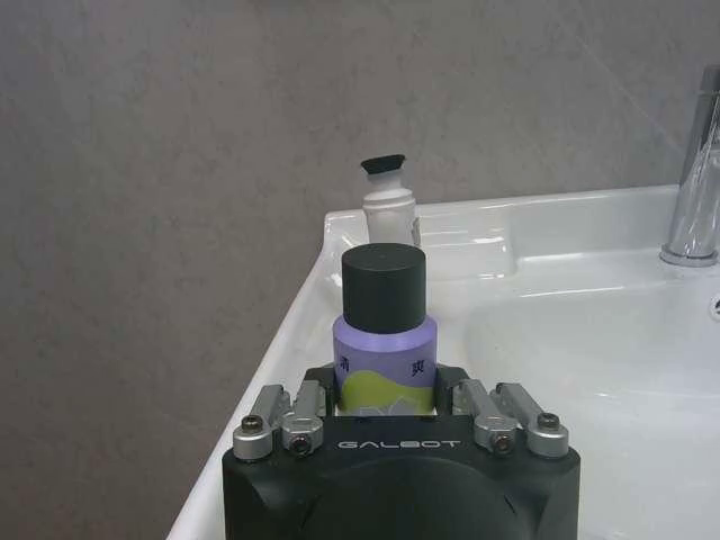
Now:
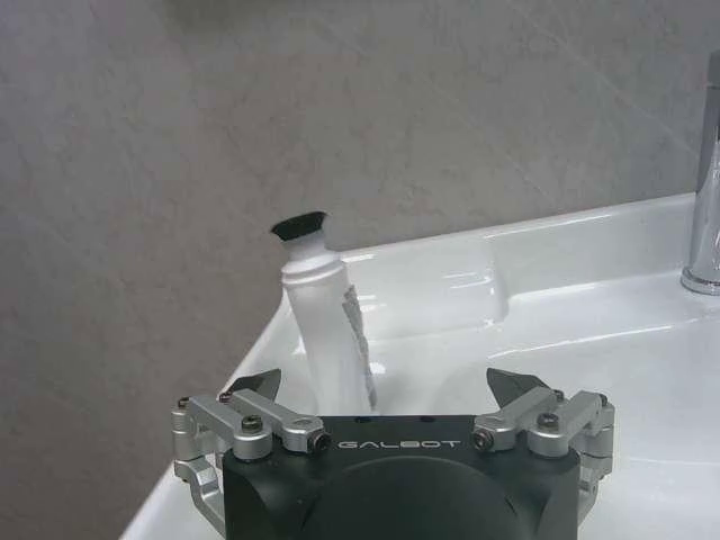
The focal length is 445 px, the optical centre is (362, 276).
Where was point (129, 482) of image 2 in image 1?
[147, 409]
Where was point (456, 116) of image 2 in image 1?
[489, 99]
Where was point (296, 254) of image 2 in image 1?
[377, 186]
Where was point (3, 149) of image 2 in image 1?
[74, 83]
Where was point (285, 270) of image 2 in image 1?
[367, 198]
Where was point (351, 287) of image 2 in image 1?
[416, 219]
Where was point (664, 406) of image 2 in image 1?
[639, 349]
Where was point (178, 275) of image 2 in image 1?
[223, 216]
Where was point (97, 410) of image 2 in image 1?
[126, 338]
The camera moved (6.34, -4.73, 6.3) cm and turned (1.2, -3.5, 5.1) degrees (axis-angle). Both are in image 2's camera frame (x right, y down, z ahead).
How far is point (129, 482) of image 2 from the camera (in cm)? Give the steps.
Match in image 1: (147, 409)
Lens distortion: small
With the camera's turn undone = (147, 409) rotated by (-1.2, 3.5, -5.1) degrees = (191, 433)
Parallax in x = 191 − 129 = 62 px
Pixels from centre = 191 − 362 = -171 px
Depth = (focal length × move right − pixels from centre × move ahead) ÷ parallax = (445 × 6.34 − (-171) × 6.3) ÷ 62 = (2821.3 − (-1077.3)) ÷ 62 = 3898.6 ÷ 62 = 62.9 cm
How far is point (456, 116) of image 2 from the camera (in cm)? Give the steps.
Match in image 1: (489, 99)
Lens distortion: small
With the camera's turn undone = (489, 99) rotated by (-1.2, 3.5, -5.1) degrees = (502, 95)
Parallax in x = 502 − 456 = 46 px
Pixels from centre = 502 − 362 = 140 px
Depth = (focal length × move right − pixels from centre × move ahead) ÷ parallax = (445 × 6.34 − 140 × 6.3) ÷ 46 = (2821.3 − 882) ÷ 46 = 1939.3 ÷ 46 = 42.2 cm
